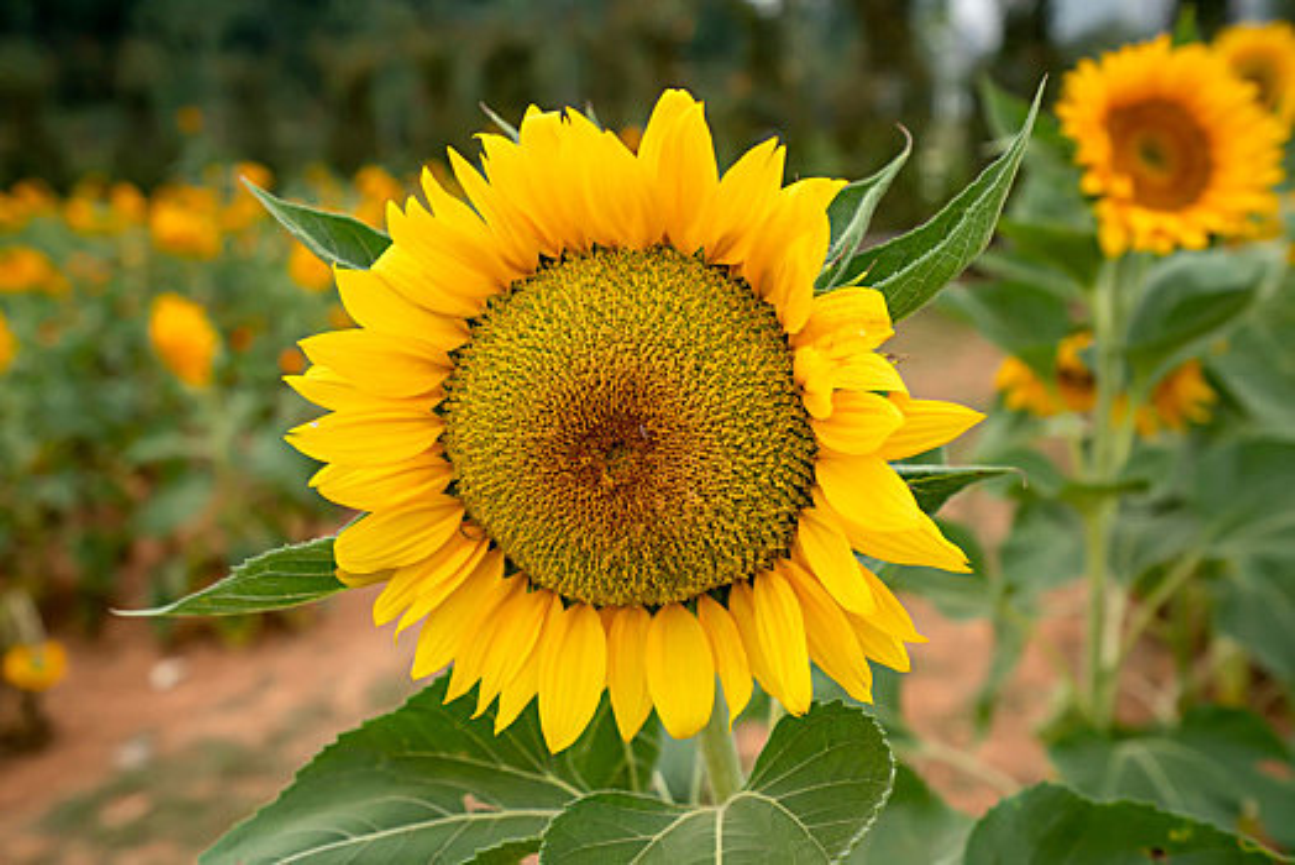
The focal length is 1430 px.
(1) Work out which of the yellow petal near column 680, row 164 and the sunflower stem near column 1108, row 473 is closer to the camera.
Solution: The yellow petal
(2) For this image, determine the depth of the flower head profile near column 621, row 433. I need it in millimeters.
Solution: 460mm
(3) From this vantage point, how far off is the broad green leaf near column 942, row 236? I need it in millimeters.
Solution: 450mm
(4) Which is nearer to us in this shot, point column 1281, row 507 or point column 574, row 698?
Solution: Point column 574, row 698
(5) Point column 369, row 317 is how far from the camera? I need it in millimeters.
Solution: 458mm
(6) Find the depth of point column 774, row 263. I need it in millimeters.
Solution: 443mm
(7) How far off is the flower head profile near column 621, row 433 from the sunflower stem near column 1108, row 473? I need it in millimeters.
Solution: 533mm
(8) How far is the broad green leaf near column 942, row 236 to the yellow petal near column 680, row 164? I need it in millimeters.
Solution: 86mm
